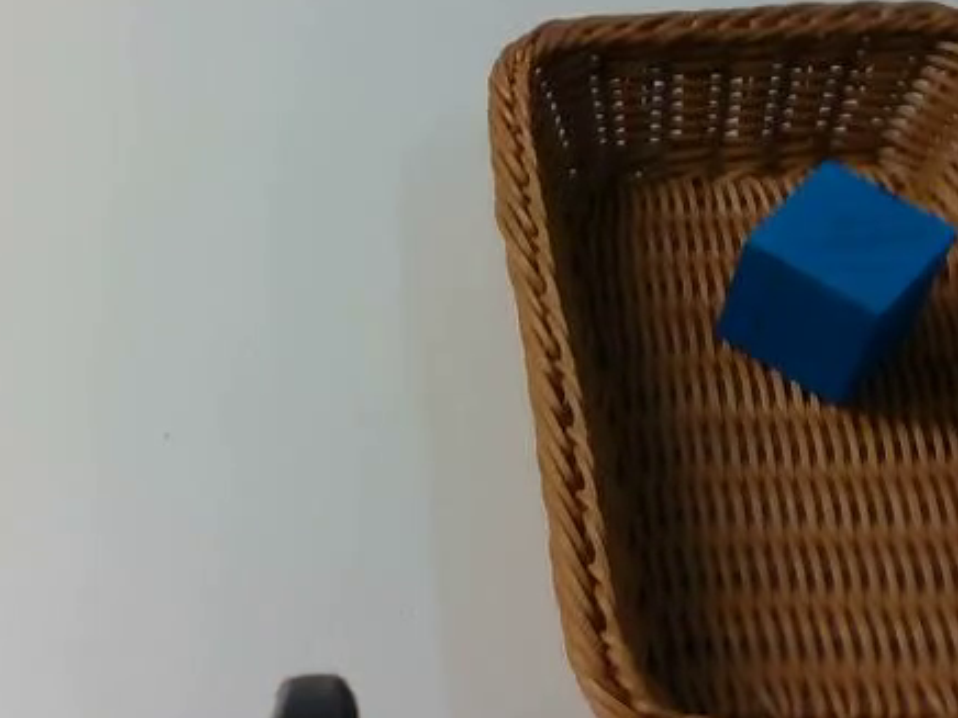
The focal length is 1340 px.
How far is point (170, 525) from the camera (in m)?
0.463
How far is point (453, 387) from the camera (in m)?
0.492
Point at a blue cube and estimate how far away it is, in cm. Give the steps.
Pixel: (836, 277)
Edges: (780, 370), (881, 188)
Size in the image = sqrt((881 - 780)^2 + (370 - 188)^2) = 208 px
Actual size: about 6.8 cm
Depth = focal length * actual size / size in the image = 1340 * 6.8 / 208 = 43.8 cm
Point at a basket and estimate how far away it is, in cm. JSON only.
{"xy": [554, 380], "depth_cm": 41.3}
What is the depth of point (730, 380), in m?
0.475
